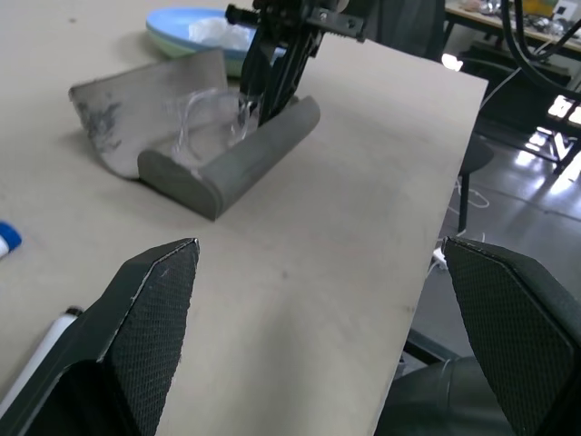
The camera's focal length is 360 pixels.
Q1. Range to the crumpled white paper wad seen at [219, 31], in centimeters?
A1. 35.4 cm.

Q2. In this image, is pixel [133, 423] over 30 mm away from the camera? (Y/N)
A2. Y.

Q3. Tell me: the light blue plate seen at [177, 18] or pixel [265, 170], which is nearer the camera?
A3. Pixel [265, 170].

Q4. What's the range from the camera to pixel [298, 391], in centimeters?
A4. 14.0 cm.

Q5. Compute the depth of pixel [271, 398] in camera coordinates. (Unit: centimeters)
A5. 13.5 cm.

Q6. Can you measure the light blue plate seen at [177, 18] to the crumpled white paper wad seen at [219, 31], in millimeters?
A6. 89 mm.

